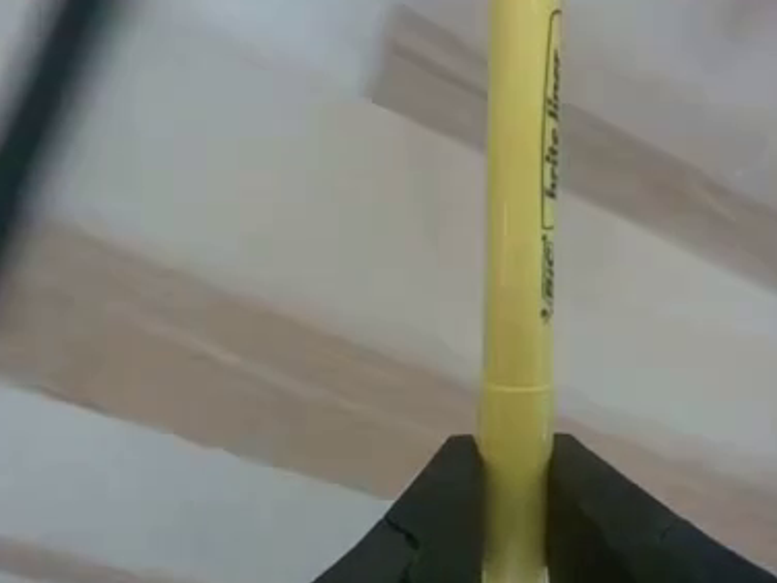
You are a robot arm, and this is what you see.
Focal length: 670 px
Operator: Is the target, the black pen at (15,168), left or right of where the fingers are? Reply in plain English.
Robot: For alignment with the black pen at (15,168), the direction of travel is left.
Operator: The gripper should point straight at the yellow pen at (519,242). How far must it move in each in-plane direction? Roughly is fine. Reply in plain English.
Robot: For the TCP to aim directly at the yellow pen at (519,242), the required in-plane correction is 0 mm right and 37 mm up.
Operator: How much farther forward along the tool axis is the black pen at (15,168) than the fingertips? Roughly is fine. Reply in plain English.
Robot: The forward offset of the black pen at (15,168) from the gripper's fingertips along the gripper's axis is 48 mm.
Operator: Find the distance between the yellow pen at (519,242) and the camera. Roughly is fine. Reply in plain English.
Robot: Seen from the camera, the yellow pen at (519,242) lies at a depth of 89 mm.
